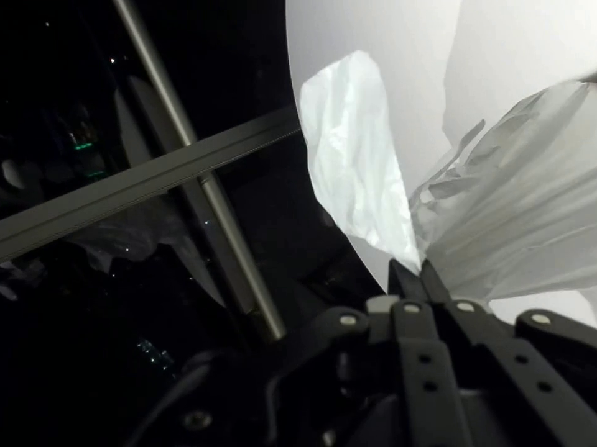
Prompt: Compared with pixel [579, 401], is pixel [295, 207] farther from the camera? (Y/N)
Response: Y.

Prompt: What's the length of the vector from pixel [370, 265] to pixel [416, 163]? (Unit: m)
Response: 0.287

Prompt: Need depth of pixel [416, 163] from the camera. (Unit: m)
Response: 0.710

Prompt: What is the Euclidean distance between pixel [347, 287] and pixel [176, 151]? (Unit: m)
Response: 1.348

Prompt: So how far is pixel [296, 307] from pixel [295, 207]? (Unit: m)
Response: 0.473

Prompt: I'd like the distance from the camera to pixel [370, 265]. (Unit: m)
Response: 0.930

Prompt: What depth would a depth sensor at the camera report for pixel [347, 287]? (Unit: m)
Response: 2.041

